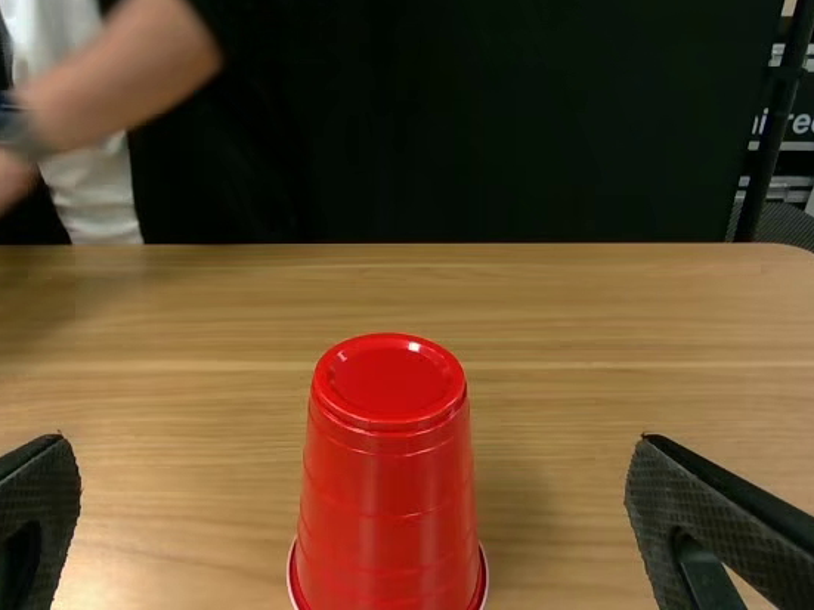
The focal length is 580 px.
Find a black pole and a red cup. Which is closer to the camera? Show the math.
Black pole: pixel (751, 214), depth ≈ 99.4 cm
Red cup: pixel (386, 532), depth ≈ 21.7 cm
Depths: 21.7 < 99.4
Closer to the camera: red cup
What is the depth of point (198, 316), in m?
0.50
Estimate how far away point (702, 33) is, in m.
0.79
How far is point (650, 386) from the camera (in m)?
0.40
